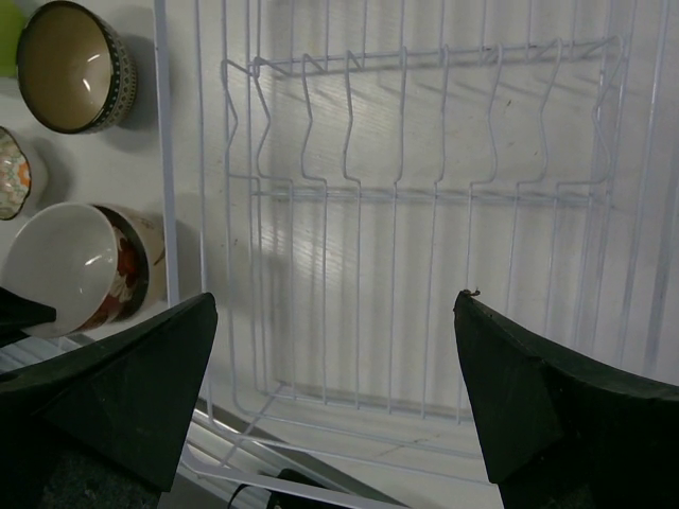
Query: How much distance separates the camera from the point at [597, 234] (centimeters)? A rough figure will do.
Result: 32 cm
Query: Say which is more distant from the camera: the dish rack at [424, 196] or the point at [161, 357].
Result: The dish rack at [424, 196]
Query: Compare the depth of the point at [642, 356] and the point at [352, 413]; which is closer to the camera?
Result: The point at [642, 356]
